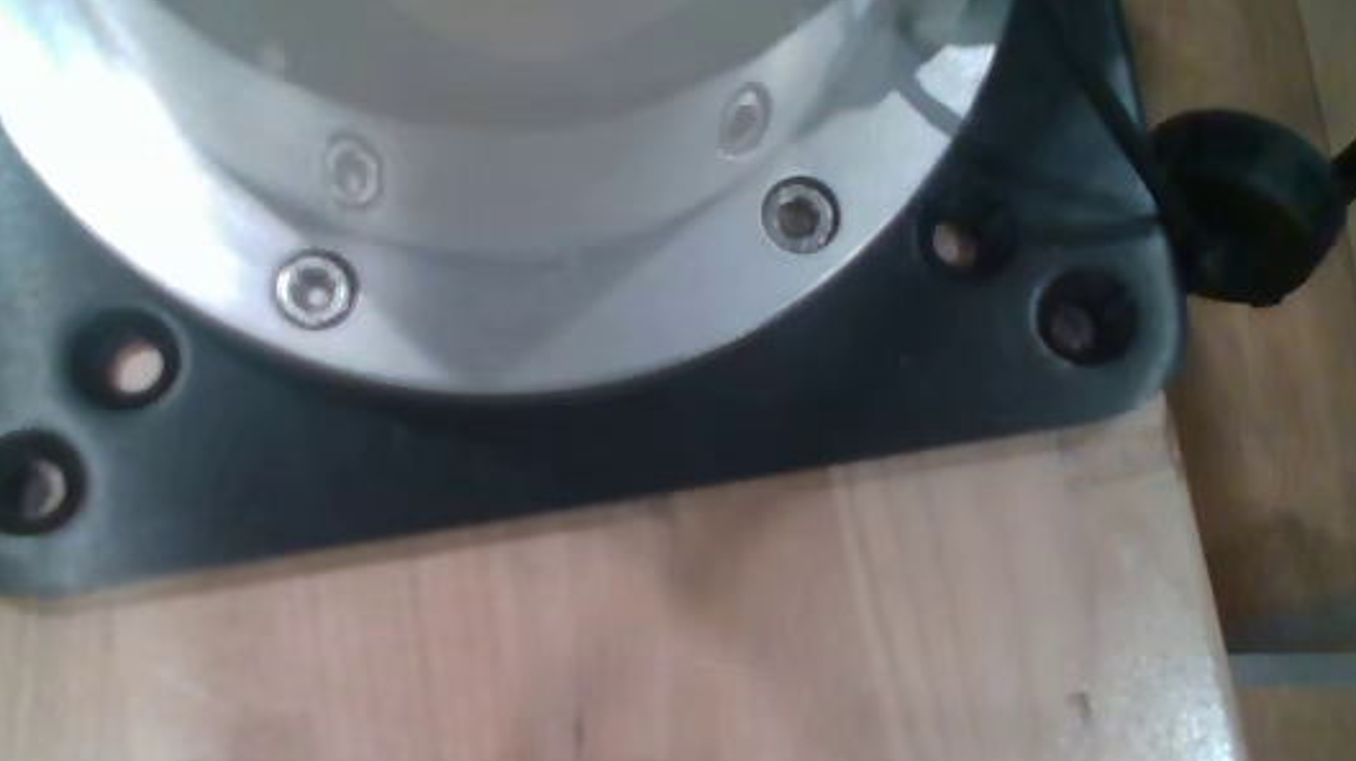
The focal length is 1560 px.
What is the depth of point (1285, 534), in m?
1.006
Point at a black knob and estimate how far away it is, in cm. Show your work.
Location: (1241, 211)
Edges: (1236, 110), (1276, 304)
Apparent size = √((1276 - 1236)² + (304 - 110)²) = 198 px
Real size ≈ 2.5 cm
Distance = focal length · real size / apparent size = 1560 · 2.5 / 198 = 19.7 cm
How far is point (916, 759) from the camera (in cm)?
18.5
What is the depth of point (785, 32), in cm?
9.7
